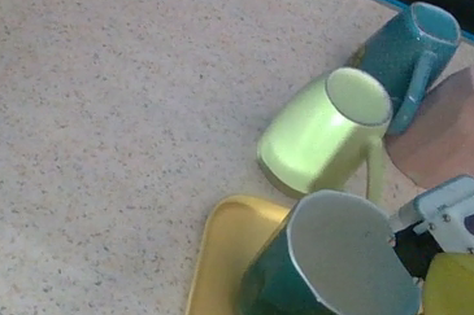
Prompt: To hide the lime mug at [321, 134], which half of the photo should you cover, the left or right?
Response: right

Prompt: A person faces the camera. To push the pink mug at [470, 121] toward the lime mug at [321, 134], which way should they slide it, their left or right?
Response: right

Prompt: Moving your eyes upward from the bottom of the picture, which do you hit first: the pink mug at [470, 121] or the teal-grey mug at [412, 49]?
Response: the pink mug

